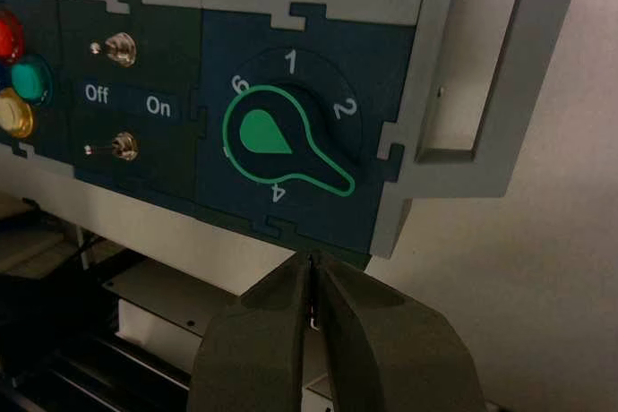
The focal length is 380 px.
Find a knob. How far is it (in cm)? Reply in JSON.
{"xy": [279, 148], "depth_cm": 16.0}
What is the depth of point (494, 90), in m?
0.141
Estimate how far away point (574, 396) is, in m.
0.150
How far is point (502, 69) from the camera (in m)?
0.137
